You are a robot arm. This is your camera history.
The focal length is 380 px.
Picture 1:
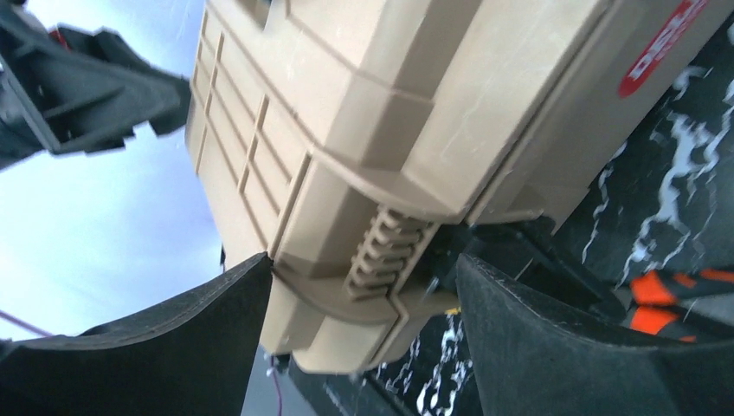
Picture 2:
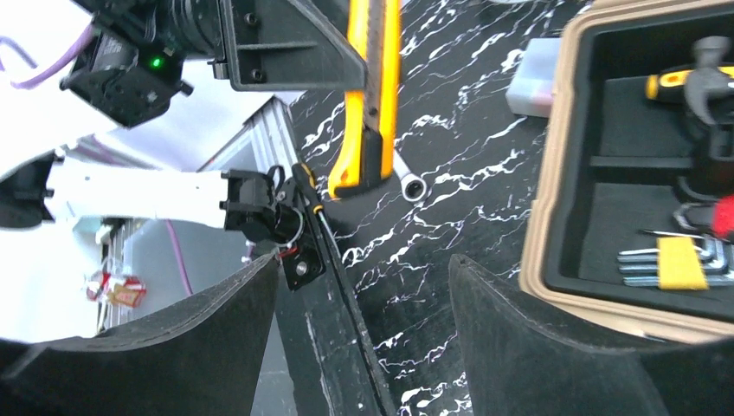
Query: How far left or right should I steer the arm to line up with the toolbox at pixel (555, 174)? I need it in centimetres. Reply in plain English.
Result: Relative to the jaws, the side-to-side position of the toolbox at pixel (555, 174) is 13.3 centimetres to the right.
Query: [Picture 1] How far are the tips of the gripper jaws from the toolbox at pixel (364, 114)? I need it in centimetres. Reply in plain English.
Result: The straight-line distance between the gripper tips and the toolbox at pixel (364, 114) is 5.8 centimetres.
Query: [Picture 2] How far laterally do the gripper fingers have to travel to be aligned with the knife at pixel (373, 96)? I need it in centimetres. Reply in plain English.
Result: For the fingers to line up with the knife at pixel (373, 96), the hand should shift 0.6 centimetres to the right.
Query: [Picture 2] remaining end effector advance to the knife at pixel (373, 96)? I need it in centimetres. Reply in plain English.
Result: The forward offset of the knife at pixel (373, 96) from the gripper's fingertips along the approach axis is 9.2 centimetres.
